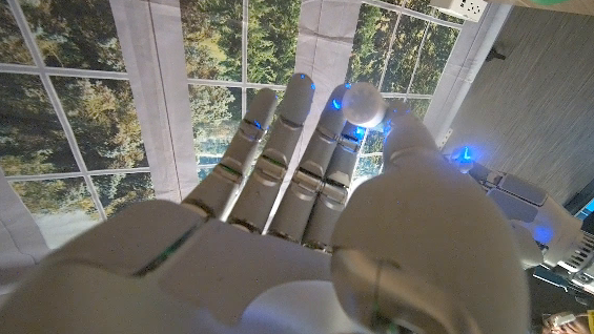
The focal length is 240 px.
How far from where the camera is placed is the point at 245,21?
0.492 metres

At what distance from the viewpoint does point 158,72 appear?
486 millimetres

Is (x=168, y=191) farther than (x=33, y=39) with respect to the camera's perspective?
Yes

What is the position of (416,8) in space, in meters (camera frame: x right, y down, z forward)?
(0.315, -0.381, 0.614)

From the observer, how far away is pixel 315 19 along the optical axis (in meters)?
0.535

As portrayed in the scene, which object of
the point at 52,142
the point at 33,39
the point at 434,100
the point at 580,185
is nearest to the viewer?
the point at 33,39

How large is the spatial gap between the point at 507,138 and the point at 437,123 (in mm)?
1051

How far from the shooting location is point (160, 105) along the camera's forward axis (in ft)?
1.694

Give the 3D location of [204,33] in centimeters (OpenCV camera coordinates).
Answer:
(-17.5, -23.6, 47.8)

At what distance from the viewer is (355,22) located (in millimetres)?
569

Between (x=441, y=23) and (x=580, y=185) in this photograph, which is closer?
(x=441, y=23)

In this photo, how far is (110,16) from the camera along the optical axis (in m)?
0.424

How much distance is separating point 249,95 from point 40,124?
0.380 meters

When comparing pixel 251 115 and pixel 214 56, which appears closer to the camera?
pixel 251 115

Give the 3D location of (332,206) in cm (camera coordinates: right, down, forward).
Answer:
(1.9, 1.9, 12.1)

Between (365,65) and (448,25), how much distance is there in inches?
11.51

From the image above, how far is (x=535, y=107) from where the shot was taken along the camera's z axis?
1.336 metres

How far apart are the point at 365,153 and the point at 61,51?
0.743m

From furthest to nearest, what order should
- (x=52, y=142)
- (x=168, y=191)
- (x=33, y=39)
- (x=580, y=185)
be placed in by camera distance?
(x=580, y=185) > (x=168, y=191) > (x=52, y=142) > (x=33, y=39)

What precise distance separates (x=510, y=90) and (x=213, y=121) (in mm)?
1820

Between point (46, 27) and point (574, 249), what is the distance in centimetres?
75.7

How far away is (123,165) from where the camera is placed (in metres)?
0.553

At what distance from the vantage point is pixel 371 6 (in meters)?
0.566
